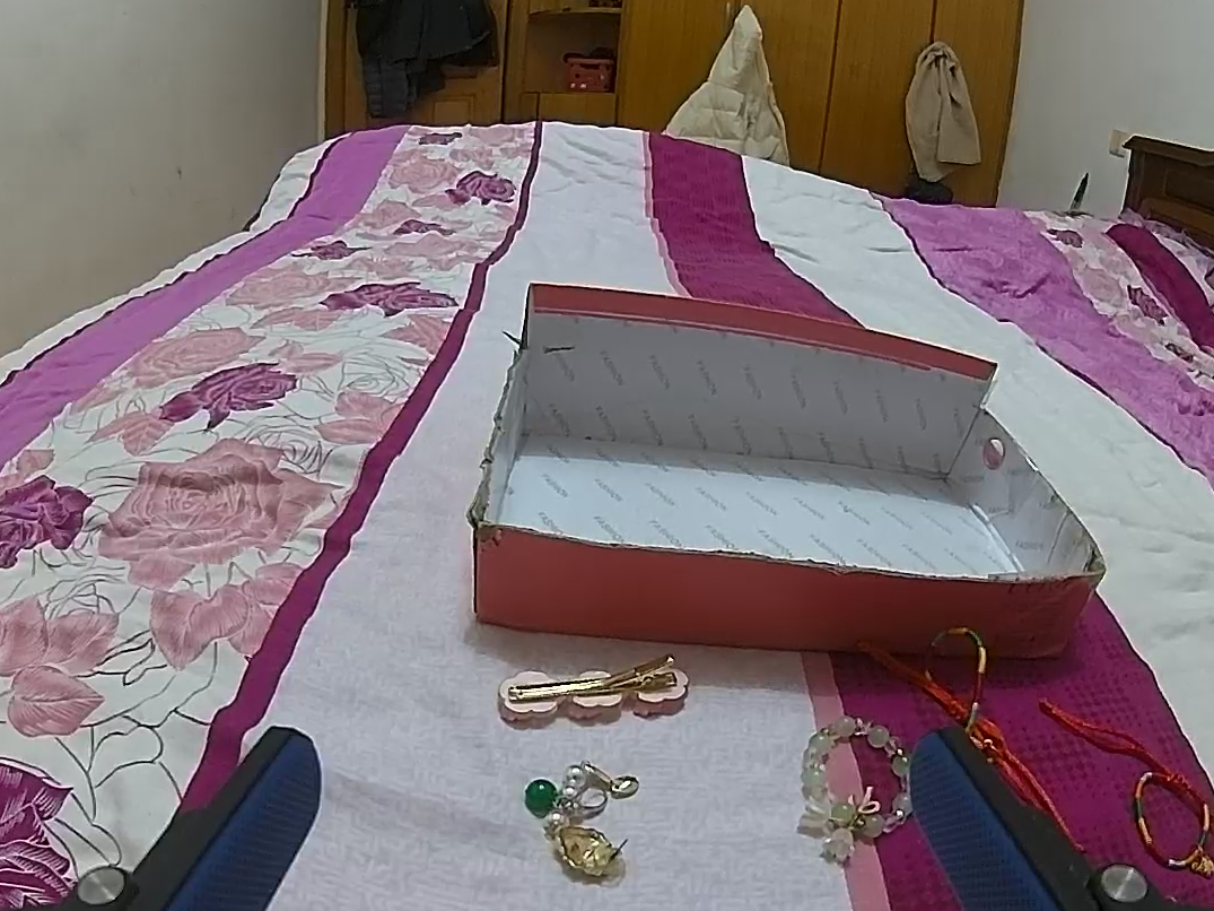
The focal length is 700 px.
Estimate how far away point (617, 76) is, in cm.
218.0
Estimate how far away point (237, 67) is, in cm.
183.7
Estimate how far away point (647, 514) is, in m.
0.330
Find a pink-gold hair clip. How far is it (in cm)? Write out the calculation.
Pixel: (654, 687)
Edge pixels: (499, 702), (688, 681)
Apparent size = √((688 − 499)² + (702 − 681)²) = 190 px
Actual size ≈ 6.7 cm
Distance from the camera = focal length × actual size / apparent size = 700 × 6.7 / 190 = 24.7 cm
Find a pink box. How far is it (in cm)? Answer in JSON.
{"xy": [691, 473], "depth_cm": 36.8}
